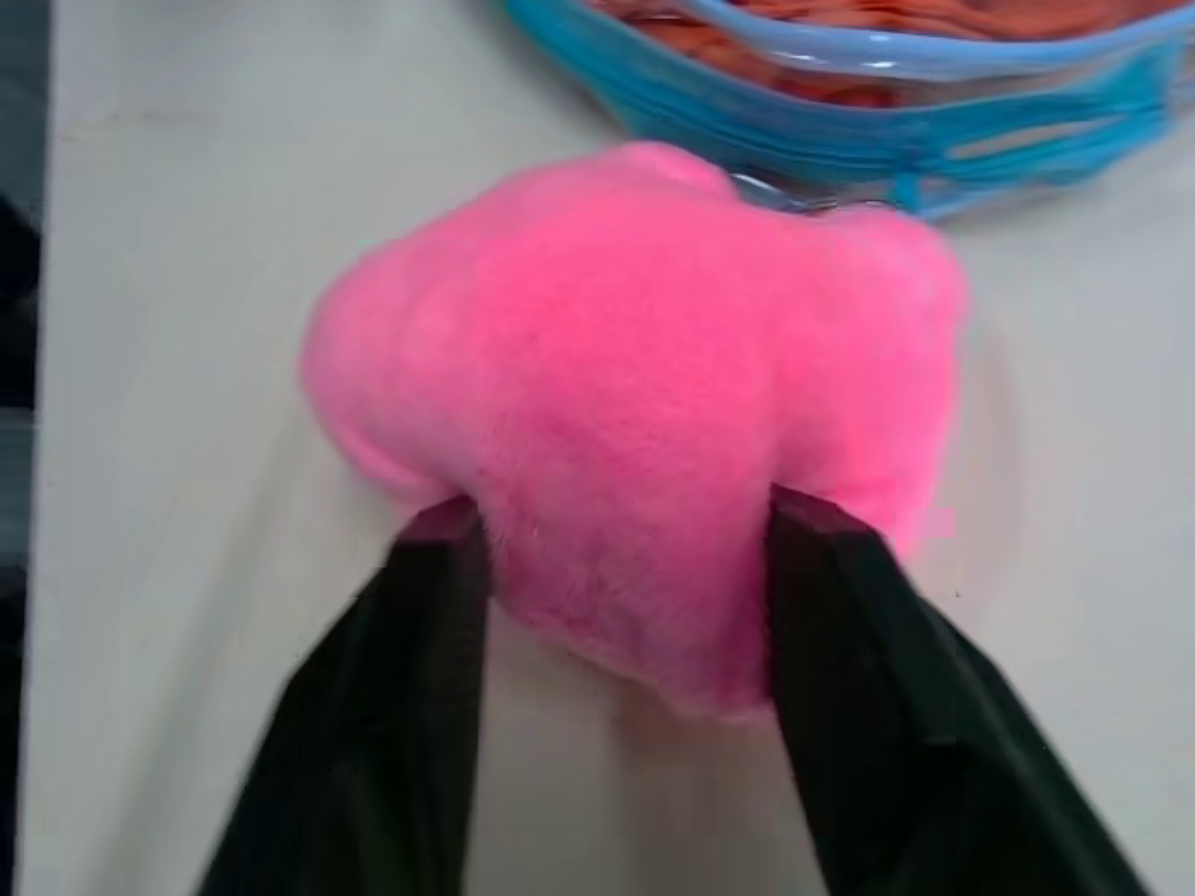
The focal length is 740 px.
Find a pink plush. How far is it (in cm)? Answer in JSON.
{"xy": [635, 392], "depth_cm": 8.0}
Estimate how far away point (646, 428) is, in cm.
8.0
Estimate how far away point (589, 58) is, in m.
0.17
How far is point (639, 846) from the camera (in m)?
0.10
